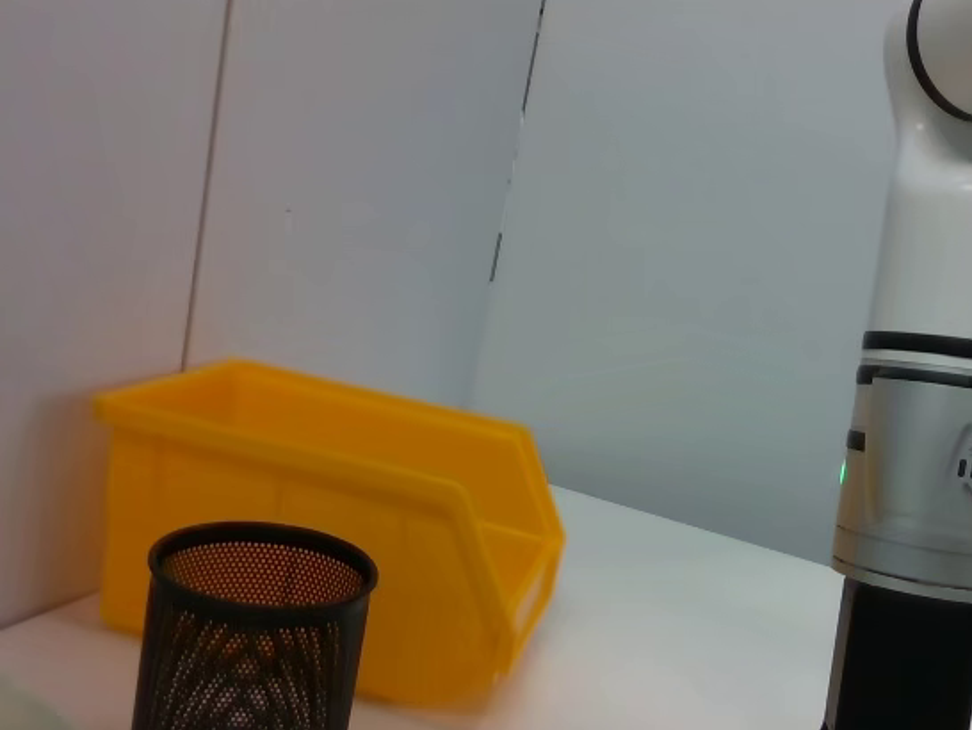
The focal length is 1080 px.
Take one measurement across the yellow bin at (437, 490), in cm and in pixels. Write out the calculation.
Real size ≈ 23.6 cm
Opposite edges: (108, 482), (552, 586)
Size in pixels = sqrt((552 - 108)^2 + (586 - 482)^2) = 456 px
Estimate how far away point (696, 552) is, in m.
0.840
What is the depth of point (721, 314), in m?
0.935
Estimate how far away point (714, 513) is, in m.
0.975
